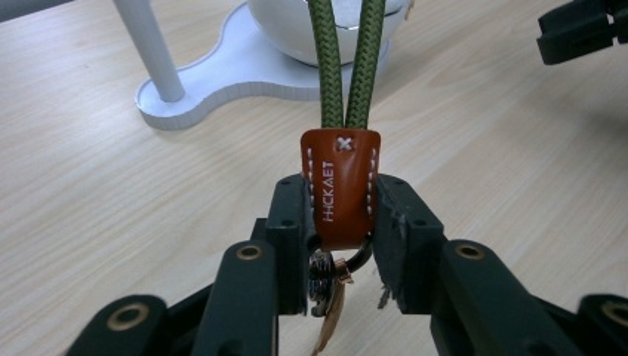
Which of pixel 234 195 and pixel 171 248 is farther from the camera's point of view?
pixel 234 195

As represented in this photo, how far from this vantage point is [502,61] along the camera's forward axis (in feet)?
1.094

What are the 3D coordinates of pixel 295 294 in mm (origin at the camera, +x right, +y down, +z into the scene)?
(-4, 28, 76)

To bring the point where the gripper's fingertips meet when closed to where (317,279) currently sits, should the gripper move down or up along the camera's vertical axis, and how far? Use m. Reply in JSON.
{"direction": "down", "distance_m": 0.022}

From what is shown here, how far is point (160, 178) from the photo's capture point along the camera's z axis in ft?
0.767

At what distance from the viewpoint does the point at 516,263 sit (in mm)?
212

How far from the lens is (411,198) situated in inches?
3.42

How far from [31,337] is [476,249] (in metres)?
0.227

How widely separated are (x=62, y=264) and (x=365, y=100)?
0.212m

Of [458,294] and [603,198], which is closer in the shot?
[458,294]

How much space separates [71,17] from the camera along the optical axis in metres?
0.342

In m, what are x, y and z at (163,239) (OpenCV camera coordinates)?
(-0.098, 0.040, 0.208)

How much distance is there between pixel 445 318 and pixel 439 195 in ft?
0.589

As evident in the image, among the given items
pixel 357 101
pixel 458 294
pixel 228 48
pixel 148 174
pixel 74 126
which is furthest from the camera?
pixel 228 48

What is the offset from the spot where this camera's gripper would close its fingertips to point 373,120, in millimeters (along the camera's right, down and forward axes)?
(42, -57, 163)

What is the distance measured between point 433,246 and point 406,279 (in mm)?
10

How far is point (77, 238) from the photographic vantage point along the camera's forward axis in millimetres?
206

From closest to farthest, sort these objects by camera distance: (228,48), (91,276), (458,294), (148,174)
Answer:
(458,294) → (91,276) → (148,174) → (228,48)

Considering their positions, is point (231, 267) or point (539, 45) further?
point (539, 45)

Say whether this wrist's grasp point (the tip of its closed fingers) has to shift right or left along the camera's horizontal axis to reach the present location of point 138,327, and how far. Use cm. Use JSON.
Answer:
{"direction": "left", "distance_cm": 3.9}

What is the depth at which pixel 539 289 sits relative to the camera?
0.665ft

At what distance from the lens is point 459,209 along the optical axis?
23.2 centimetres

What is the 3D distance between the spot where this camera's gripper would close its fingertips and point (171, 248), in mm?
142

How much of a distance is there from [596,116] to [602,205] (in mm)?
103

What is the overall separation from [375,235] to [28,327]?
0.670 ft

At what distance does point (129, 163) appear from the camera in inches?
9.43

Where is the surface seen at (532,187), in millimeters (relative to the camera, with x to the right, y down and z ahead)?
(168, 7, 246)
